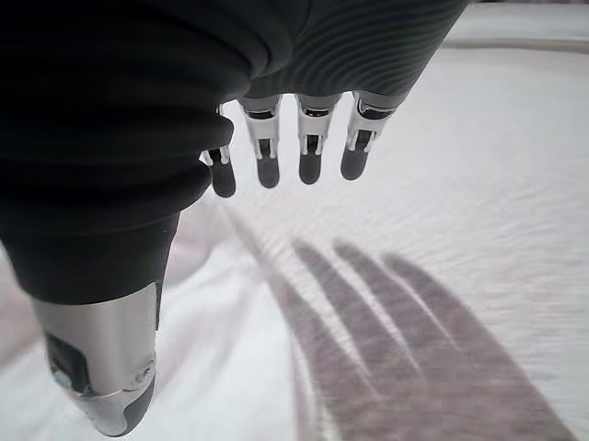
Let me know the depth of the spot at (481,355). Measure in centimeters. about 12.1 centimeters
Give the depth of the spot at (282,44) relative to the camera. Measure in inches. about 2.6 inches
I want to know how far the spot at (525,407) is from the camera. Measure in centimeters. about 10.6 centimeters
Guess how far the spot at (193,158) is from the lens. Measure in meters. about 0.063 meters
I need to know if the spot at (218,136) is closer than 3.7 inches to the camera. yes
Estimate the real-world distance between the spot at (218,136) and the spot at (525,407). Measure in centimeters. about 13.9 centimeters
